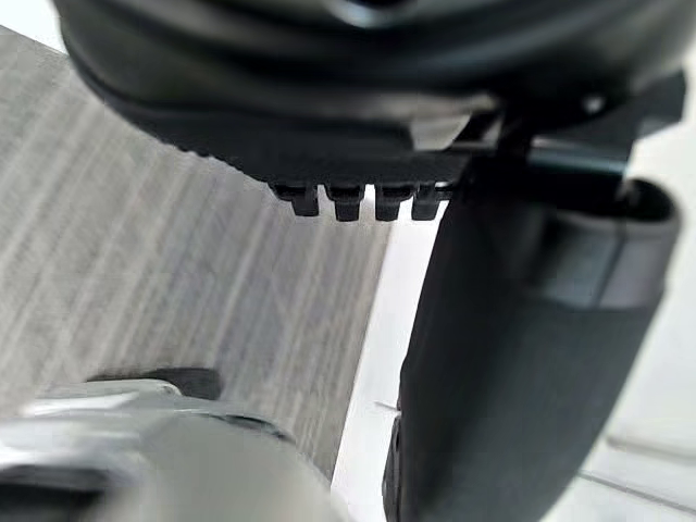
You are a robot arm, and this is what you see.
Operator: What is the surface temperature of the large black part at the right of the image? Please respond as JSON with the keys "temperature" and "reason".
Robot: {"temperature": null, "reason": "The temperature cannot be determined from a photograph."}
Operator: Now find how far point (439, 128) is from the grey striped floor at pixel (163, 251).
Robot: 24.2 in.
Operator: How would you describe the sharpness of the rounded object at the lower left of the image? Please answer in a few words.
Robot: Blurred and out of focus.
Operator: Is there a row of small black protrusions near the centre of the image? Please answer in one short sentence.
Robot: Yes, a row of small black protrusions is visible near the centre.
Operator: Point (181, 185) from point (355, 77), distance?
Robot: 25.2 in.
